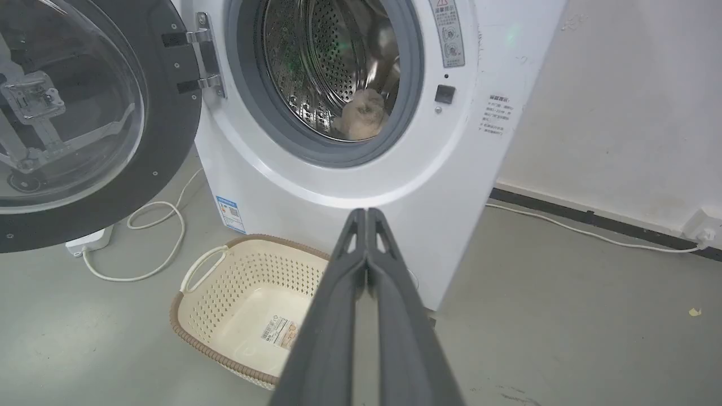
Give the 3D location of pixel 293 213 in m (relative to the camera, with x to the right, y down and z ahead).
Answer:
(-0.145, 0.027, 0.610)

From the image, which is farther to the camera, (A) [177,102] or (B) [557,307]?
(B) [557,307]

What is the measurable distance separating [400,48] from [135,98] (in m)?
0.361

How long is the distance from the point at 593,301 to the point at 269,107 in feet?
2.920

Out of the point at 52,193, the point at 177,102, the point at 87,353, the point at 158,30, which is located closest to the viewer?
the point at 52,193

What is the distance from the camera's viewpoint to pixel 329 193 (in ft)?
1.806

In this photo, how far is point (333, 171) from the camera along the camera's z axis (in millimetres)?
518

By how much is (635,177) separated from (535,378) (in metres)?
0.659

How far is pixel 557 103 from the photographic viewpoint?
74.8 centimetres

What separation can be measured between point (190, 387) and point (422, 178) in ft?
1.850

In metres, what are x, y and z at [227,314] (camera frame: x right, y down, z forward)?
(-0.283, 0.244, 0.589)

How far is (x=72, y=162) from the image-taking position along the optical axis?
0.341 metres

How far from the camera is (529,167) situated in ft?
2.864

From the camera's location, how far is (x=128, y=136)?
0.377m

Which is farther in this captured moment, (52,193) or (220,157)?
(220,157)

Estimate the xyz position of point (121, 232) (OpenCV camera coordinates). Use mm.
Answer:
(-698, 92, 790)

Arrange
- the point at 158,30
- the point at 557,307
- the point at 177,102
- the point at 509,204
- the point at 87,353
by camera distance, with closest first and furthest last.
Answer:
the point at 158,30 < the point at 177,102 < the point at 87,353 < the point at 557,307 < the point at 509,204

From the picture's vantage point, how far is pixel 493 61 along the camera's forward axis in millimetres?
303

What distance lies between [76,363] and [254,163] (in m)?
0.532

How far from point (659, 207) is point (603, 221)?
0.147m

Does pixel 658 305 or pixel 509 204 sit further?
pixel 509 204

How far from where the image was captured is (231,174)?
62.5 centimetres

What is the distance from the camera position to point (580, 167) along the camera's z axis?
0.810 metres
